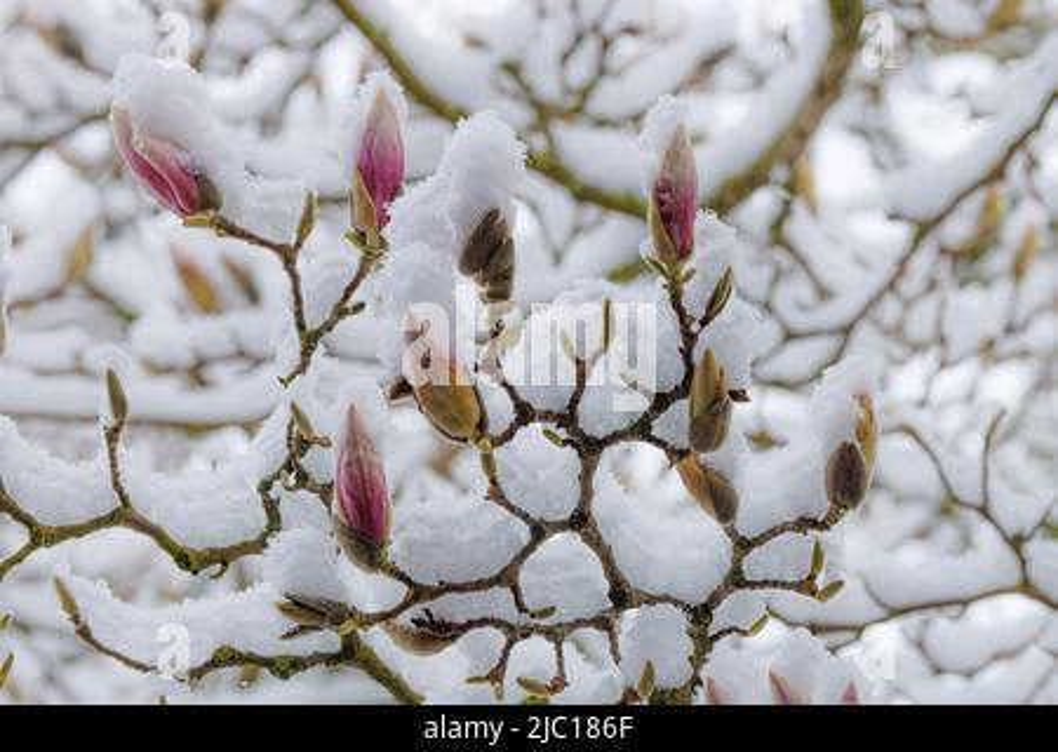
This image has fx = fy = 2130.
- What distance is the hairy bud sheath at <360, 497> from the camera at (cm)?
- 75.7 centimetres.
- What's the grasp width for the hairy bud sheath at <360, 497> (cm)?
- roughly 1.9 centimetres
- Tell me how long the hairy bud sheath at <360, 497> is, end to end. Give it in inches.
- I'd guess 2.3 inches.
